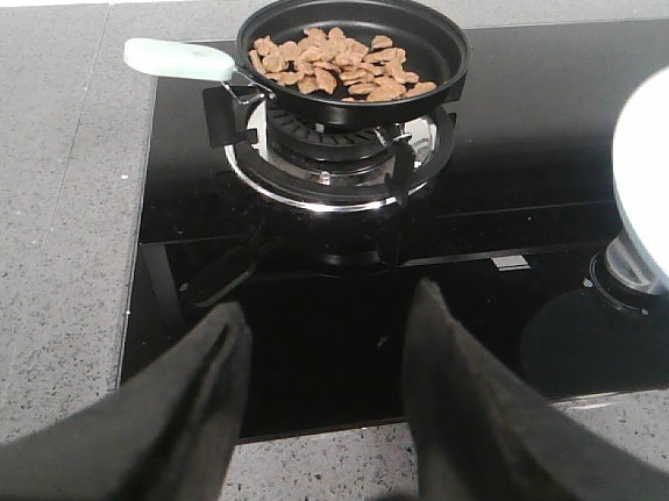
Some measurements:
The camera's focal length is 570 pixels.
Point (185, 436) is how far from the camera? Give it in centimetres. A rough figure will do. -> 8
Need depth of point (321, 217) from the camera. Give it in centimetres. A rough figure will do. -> 40
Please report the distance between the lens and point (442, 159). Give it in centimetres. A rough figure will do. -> 43
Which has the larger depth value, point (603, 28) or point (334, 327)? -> point (603, 28)
